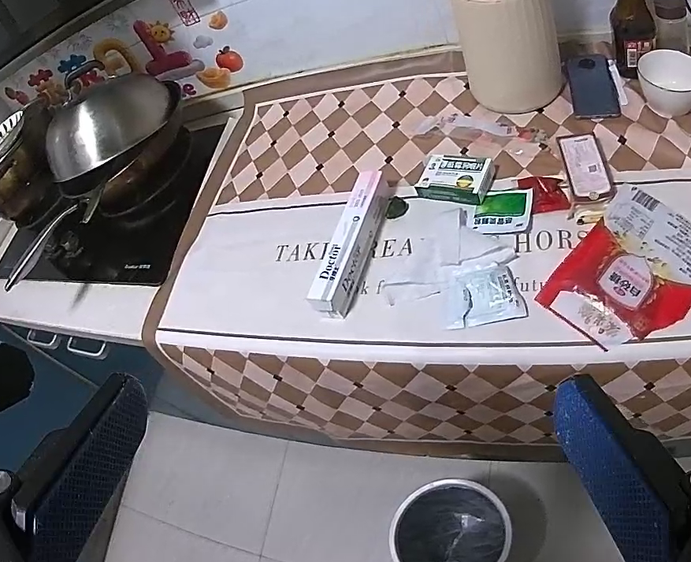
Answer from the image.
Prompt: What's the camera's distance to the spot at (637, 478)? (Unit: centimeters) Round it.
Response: 8 cm

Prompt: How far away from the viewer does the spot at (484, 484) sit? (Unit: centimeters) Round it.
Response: 113 cm

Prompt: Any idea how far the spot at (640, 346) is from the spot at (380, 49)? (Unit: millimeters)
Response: 674 mm

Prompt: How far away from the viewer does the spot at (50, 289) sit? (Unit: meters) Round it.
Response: 0.93 m

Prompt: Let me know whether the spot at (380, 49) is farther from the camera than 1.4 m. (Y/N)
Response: N

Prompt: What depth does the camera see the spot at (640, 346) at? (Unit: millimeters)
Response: 456 mm

